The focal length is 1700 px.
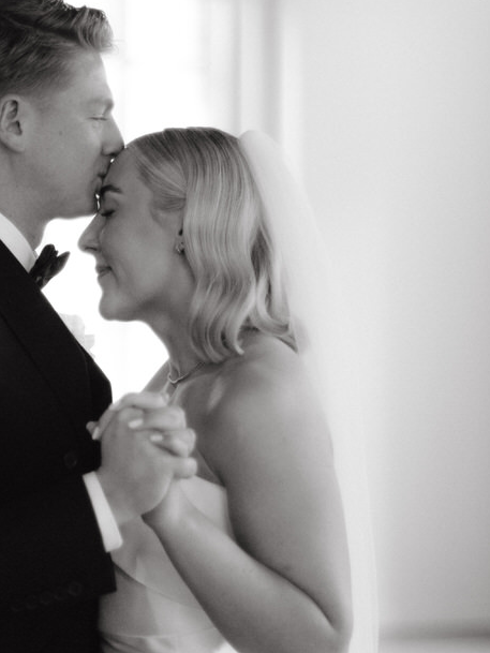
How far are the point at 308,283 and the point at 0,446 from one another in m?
0.49

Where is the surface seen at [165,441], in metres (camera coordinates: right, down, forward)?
(-0.08, 0.11, 1.69)

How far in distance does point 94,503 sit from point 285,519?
0.26 metres

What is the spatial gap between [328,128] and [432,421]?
1.67m

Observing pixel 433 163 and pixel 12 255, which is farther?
pixel 433 163

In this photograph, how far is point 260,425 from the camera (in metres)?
1.88

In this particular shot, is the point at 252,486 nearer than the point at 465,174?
Yes

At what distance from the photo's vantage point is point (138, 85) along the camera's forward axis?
9024mm

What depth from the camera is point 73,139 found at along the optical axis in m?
1.89

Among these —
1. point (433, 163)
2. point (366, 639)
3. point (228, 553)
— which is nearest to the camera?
point (228, 553)

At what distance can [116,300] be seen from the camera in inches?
79.6

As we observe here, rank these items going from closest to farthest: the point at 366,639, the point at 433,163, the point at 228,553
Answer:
the point at 228,553 < the point at 366,639 < the point at 433,163

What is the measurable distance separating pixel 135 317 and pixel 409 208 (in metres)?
7.28

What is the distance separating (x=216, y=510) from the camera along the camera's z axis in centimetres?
191

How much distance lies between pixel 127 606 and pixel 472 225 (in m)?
7.66

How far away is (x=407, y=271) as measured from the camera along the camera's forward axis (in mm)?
9275

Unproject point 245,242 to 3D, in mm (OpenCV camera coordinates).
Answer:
(-1, -96, 1990)

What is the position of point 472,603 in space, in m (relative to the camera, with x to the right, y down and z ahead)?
(1.24, 1.51, 9.33)

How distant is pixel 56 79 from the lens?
1866mm

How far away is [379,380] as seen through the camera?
9.23 metres

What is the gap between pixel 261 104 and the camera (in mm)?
9127

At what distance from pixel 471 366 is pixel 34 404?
7.73 metres

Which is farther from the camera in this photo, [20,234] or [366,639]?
[366,639]
